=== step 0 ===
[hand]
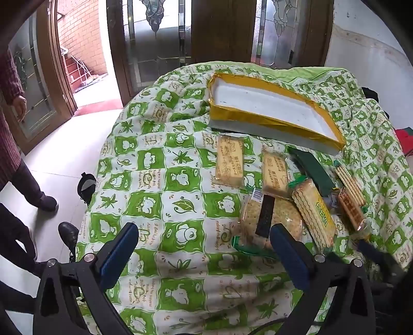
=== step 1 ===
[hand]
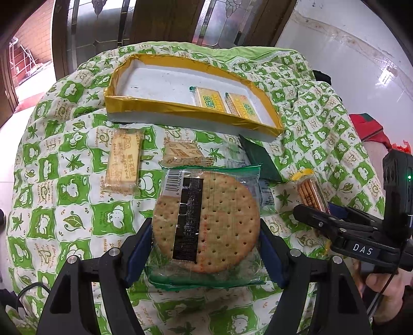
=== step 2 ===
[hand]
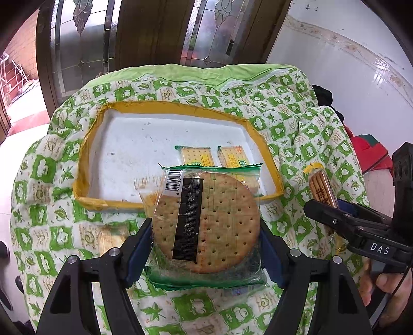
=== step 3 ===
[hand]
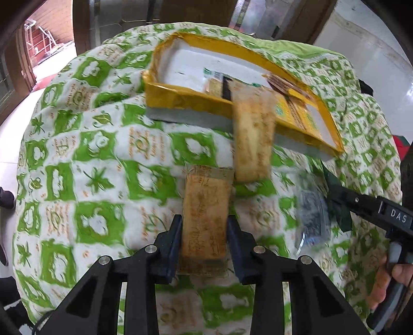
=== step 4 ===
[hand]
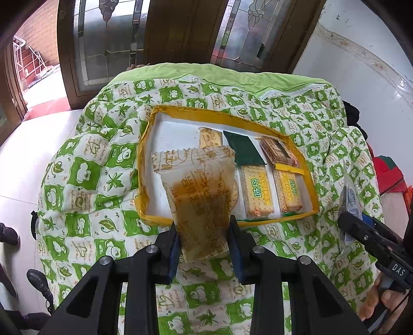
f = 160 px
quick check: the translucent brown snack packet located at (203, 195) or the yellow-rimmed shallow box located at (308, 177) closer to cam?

The translucent brown snack packet.

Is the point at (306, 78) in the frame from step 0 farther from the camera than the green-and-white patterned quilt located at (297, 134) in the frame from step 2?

Yes.

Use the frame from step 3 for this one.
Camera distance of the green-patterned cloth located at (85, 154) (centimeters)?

11.0 centimetres.

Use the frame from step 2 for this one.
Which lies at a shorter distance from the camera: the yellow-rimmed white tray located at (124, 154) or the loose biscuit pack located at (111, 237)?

The loose biscuit pack.

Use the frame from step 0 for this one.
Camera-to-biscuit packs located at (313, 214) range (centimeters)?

14.2 centimetres.

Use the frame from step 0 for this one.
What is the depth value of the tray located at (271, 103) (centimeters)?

33.3 centimetres.

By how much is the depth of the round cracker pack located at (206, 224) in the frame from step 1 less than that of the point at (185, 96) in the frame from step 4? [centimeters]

18.3 centimetres.

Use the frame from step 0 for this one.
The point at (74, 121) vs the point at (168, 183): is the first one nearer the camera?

No.

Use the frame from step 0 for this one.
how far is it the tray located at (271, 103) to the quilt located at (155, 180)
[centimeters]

32.5 centimetres.

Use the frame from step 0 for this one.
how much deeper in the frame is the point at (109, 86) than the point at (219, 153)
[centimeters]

153.7 centimetres.

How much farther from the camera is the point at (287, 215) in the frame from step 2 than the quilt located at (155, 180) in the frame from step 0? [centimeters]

3.7 centimetres.

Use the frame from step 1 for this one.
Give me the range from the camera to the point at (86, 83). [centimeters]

17.8 centimetres.

